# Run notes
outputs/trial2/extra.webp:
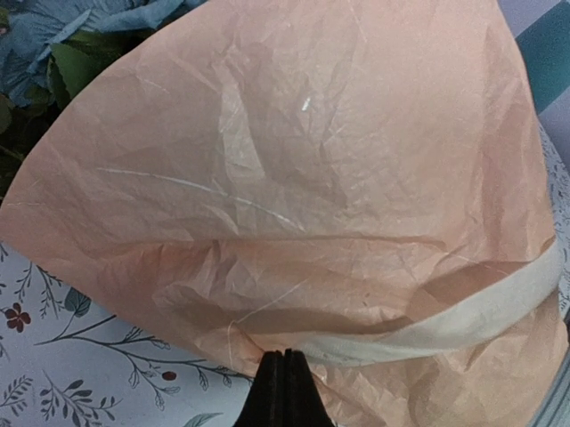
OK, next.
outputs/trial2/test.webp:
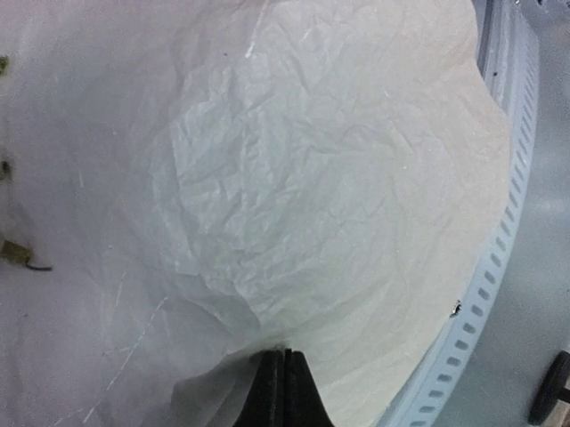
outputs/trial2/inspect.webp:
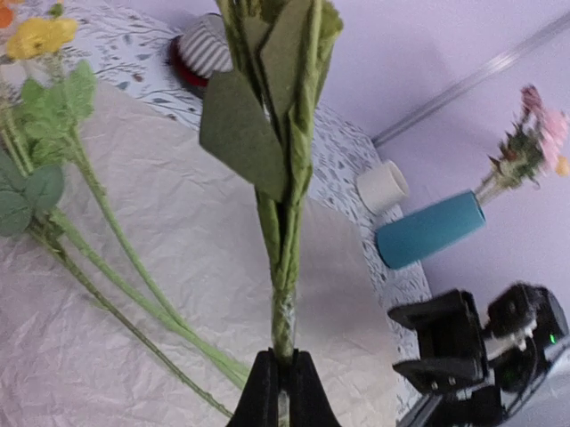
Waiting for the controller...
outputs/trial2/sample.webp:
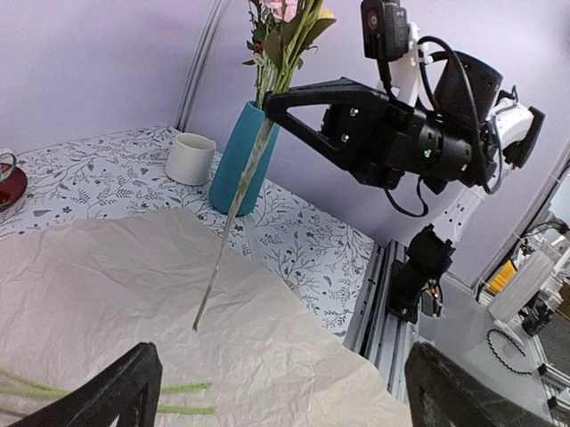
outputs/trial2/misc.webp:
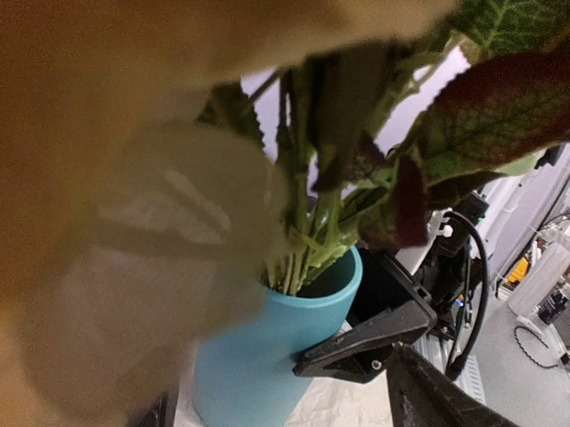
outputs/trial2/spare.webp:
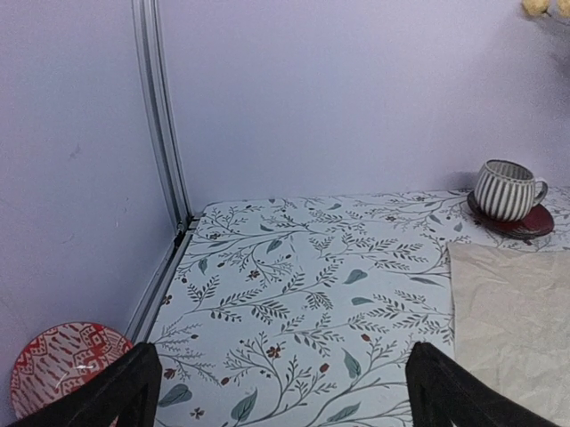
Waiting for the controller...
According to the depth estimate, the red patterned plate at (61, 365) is 20 centimetres from the camera.
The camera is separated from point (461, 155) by 47 centimetres.
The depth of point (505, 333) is 23 centimetres.
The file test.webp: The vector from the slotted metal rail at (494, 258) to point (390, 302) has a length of 10 centimetres.
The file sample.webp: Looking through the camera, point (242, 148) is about 53 centimetres away.
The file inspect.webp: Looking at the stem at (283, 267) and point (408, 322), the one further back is point (408, 322).
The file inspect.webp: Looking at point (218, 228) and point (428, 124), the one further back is point (428, 124).
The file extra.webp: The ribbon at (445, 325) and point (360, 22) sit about 12 centimetres from each other.
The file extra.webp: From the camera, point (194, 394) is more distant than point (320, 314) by 3 centimetres.
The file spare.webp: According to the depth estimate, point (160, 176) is 47 centimetres from the camera.
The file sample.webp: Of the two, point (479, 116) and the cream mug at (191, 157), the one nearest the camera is point (479, 116).
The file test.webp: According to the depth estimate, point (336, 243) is 10 centimetres from the camera.
